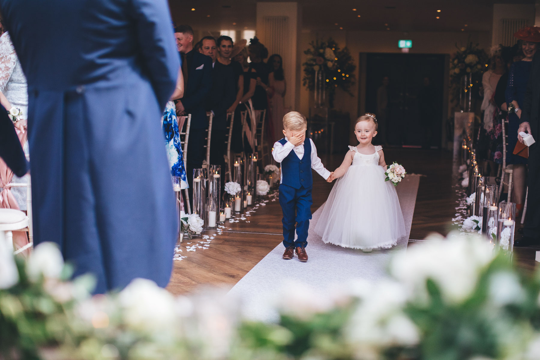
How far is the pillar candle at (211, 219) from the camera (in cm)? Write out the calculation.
Opposite edges: (212, 210), (212, 228)
Real size ≈ 15.5 cm
Size in pixels = 228 - 210 = 18 px
Focal length ≈ 530 px
Depth = focal length × real size / size in pixels = 530 × 15.5 / 18 = 456.4 cm
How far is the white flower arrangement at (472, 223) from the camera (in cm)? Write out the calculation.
Opposite edges: (463, 222), (482, 226)
Real size ≈ 16.2 cm
Size in pixels = √((482 - 463)² + (226 - 222)²) = 19 px
Depth = focal length × real size / size in pixels = 530 × 16.2 / 19 = 451.9 cm
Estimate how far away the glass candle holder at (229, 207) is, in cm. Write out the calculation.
Opposite edges: (229, 197), (227, 219)
Real size ≈ 21.5 cm
Size in pixels = √((229 - 227)² + (219 - 197)²) = 22 px
Depth = focal length × real size / size in pixels = 530 × 21.5 / 22 = 518.0 cm
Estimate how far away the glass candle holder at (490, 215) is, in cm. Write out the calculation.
Opposite edges: (490, 184), (489, 238)
Real size ≈ 38.1 cm
Size in pixels = √((490 - 489)² + (238 - 184)²) = 54 px
Depth = focal length × real size / size in pixels = 530 × 38.1 / 54 = 373.9 cm
